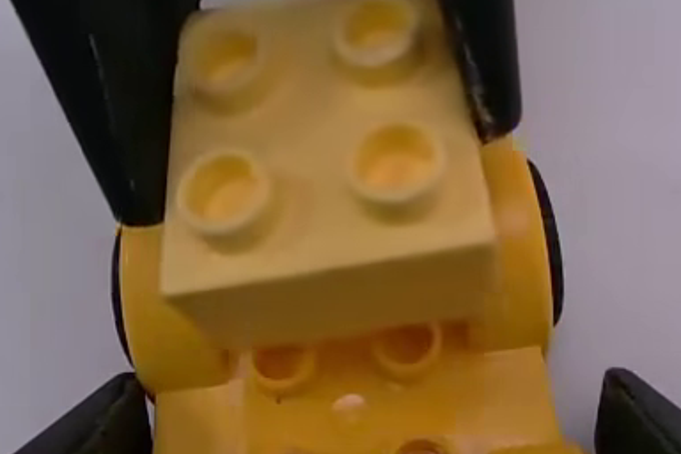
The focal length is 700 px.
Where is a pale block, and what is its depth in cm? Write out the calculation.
Position in the image: (320, 125)
Endpoints: (171, 187), (475, 137)
Size in the image = sqrt((475 - 171)^2 + (187 - 137)^2) = 308 px
Physical size: about 3.2 cm
Depth = focal length * physical size / size in the image = 700 * 3.2 / 308 = 7.3 cm
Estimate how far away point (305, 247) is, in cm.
6.9
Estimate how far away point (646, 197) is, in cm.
12.4
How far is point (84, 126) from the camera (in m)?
0.068
